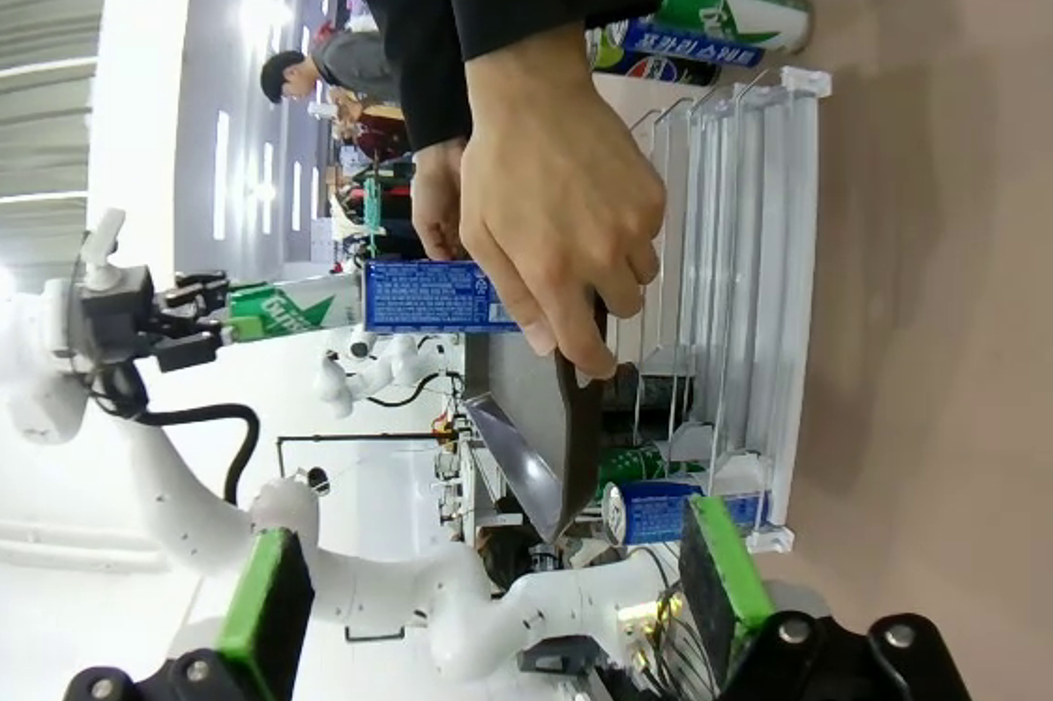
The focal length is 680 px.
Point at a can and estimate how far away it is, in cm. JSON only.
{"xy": [643, 510], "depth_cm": 50.5}
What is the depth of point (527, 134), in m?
0.32
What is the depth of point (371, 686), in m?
3.19
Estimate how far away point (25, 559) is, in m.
3.58
